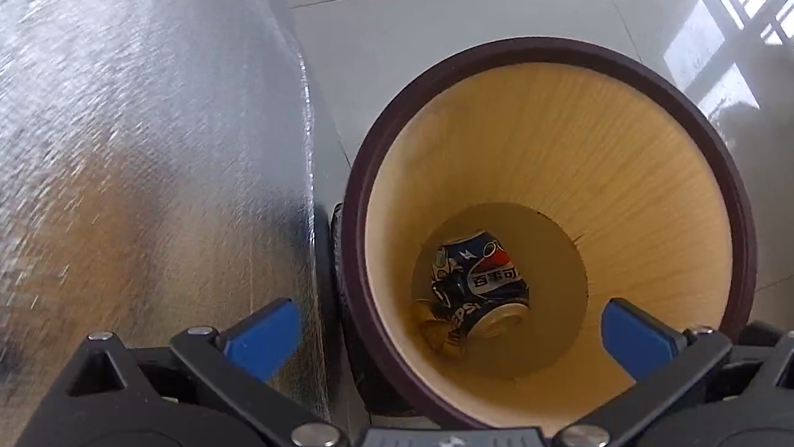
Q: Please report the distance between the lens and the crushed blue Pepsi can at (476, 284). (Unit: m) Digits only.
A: 0.448
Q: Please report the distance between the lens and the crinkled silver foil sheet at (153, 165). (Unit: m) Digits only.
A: 0.169
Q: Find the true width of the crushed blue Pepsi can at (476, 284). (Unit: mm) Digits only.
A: 110
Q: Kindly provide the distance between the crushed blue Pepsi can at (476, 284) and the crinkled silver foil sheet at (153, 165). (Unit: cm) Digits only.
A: 33.4
